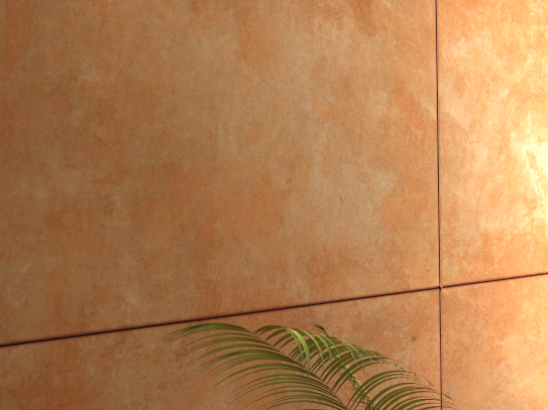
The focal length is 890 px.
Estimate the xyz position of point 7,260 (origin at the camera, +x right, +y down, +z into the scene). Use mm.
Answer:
(-399, 83, 1321)

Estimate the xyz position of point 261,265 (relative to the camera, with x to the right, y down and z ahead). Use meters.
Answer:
(-0.02, 0.11, 1.64)

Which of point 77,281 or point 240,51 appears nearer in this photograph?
point 77,281

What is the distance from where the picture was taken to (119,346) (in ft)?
4.75

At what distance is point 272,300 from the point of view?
1.66 m

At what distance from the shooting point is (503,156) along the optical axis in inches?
83.0

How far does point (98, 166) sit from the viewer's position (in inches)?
55.8

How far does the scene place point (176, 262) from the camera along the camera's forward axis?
1.52 metres

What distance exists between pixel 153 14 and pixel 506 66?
97 centimetres

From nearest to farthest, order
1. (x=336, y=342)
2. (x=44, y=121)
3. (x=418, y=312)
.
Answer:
(x=336, y=342), (x=44, y=121), (x=418, y=312)

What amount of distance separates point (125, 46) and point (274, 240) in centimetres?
46

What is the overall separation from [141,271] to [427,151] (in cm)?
75

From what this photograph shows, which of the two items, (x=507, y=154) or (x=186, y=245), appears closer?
(x=186, y=245)

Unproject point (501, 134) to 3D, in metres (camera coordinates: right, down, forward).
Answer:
(0.52, -0.16, 2.10)

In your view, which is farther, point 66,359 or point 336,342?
point 66,359

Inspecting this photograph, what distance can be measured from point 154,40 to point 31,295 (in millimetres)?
468

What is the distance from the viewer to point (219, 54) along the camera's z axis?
1.57 m

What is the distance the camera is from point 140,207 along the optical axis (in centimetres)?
147

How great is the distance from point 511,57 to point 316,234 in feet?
2.41

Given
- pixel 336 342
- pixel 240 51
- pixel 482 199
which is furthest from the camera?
pixel 482 199

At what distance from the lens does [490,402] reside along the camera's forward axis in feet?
6.84

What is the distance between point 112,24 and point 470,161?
0.94 meters

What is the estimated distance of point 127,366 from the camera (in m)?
1.46
